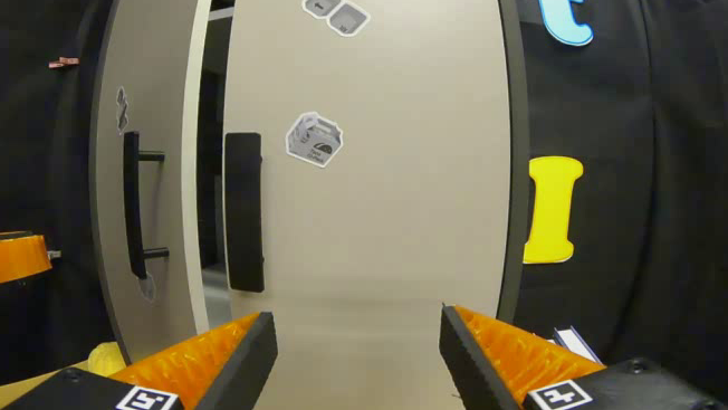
Operator: Work out how far point 392,172 is from the camera's viewpoint. No need to be exact.
Robot: 0.30 m.
Operator: Using depth, how far is point 401,169 from point 68,260? No need to be exact.
Robot: 0.94 m.
Operator: Estimate the distance between the camera and point 401,169. No need to be exact.
Robot: 0.30 m.
Operator: Distance to point 594,73 exceeds distance to point 425,18 by how much? No need to be exact.
Robot: 0.51 m.
Operator: What is the distance between the camera and point 473,223? No need to be exact.
Robot: 0.30 m.
